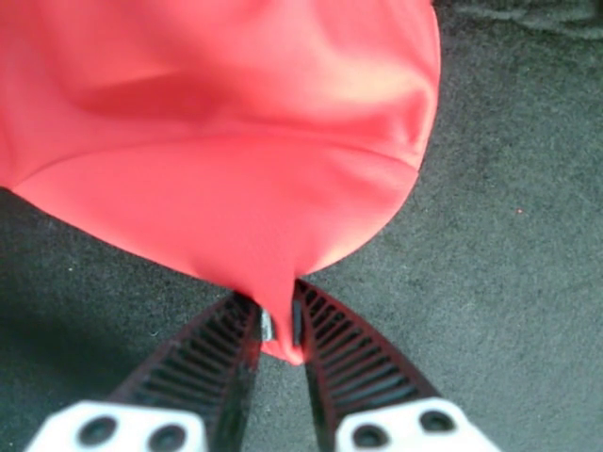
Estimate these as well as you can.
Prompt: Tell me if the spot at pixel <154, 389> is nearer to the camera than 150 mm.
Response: Yes

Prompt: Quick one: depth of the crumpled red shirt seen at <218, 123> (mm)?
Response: 147

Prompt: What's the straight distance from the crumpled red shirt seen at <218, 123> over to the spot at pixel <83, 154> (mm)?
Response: 47

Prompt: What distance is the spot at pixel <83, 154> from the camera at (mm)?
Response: 146

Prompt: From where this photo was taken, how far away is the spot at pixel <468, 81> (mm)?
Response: 159

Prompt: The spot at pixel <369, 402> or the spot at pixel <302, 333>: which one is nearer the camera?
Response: spot at pixel <369, 402>

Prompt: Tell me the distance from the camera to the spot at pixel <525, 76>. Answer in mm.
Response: 159

